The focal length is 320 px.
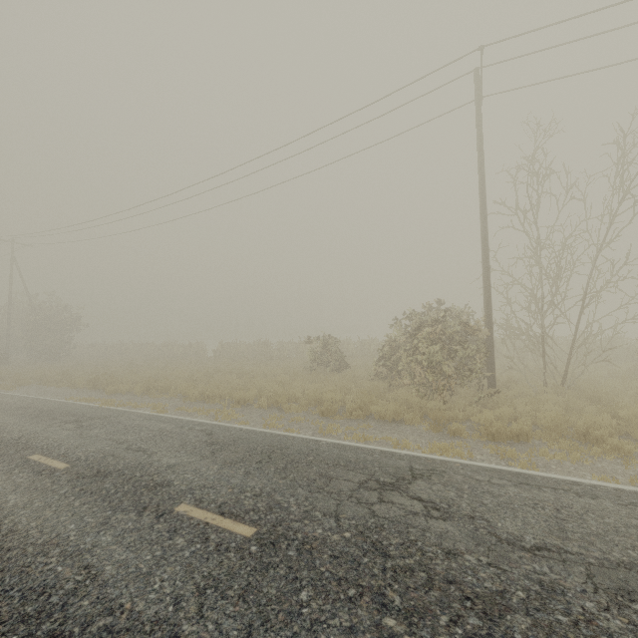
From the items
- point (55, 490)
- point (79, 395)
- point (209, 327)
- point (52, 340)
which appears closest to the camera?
point (55, 490)

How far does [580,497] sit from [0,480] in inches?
404

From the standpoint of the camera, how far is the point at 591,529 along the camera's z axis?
4.12 metres

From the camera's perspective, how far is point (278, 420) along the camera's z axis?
10016 mm

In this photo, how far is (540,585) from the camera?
10.8 feet

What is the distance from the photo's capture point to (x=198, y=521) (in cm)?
459

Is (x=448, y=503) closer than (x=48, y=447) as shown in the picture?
Yes

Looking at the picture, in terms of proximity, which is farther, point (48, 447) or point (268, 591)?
point (48, 447)

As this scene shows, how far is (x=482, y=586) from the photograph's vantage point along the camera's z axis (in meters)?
3.29

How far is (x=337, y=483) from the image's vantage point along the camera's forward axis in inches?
217

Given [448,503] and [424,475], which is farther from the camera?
[424,475]

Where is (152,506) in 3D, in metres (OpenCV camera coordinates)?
(-2.63, 2.96, 5.03)

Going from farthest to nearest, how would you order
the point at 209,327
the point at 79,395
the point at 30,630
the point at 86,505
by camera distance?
the point at 209,327, the point at 79,395, the point at 86,505, the point at 30,630

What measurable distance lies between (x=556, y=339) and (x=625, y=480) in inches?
640

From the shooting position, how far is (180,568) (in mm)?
3738

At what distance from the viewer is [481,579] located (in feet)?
11.1

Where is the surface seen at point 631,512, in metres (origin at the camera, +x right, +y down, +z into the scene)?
(4.37, 2.71, 4.46)

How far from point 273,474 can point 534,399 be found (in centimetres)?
788

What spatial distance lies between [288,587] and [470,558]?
2.09 meters

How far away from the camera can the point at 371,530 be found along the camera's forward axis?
4.24m

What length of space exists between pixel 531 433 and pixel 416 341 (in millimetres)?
4463

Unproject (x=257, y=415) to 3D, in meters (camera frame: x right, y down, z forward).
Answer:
(-2.06, 3.24, 10.74)

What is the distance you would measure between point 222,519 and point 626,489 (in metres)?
6.34
